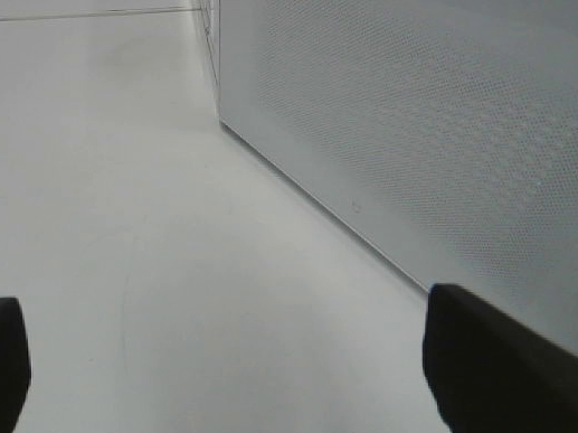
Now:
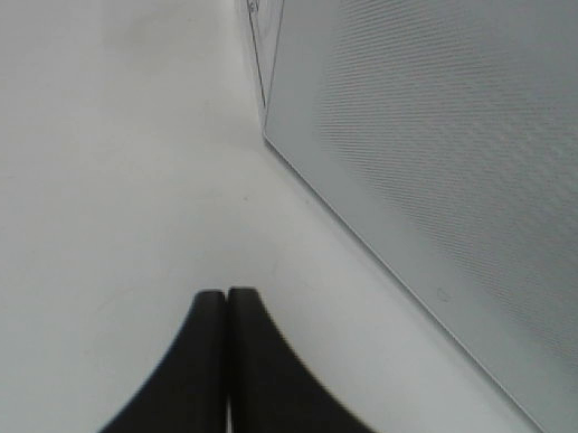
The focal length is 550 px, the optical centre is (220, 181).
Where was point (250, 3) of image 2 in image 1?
[206, 28]
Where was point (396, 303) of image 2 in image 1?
[328, 231]
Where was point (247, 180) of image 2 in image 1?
[207, 154]
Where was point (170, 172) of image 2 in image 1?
[144, 151]
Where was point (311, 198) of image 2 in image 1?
[259, 164]
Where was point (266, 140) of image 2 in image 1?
[221, 122]
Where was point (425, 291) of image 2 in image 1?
[348, 214]
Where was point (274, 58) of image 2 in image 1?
[219, 48]
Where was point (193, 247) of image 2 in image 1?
[164, 202]
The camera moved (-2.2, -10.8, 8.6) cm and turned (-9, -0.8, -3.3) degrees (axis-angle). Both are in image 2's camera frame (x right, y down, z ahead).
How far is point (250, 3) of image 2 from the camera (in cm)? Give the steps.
In image 1: (206, 28)
Lens distortion: small
With the camera's turn undone = (206, 28) rotated by (9, 0.8, 3.3) degrees = (225, -70)
Parallax in y = -70 - 3 = -73 px
Pixels from centre = -70 - 181 = -251 px
Depth = (focal length · move down - pixels from centre · move ahead) / parallax = (550 · (-10.8) - (-251) · 8.6) / (-73) = (-5940 - (-2158.6)) / (-73) = -3781.4 / (-73) = 51.8 cm
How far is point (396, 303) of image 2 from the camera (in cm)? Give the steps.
In image 1: (328, 231)
Lens distortion: small
With the camera's turn undone = (328, 231) rotated by (9, 0.8, 3.3) degrees = (335, 151)
Parallax in y = 151 - 303 = -152 px
Pixels from centre = 151 - 181 = -30 px
Depth = (focal length · move down - pixels from centre · move ahead) / parallax = (550 · (-10.8) - (-30) · 8.6) / (-152) = (-5940 - (-258)) / (-152) = -5682 / (-152) = 37.4 cm
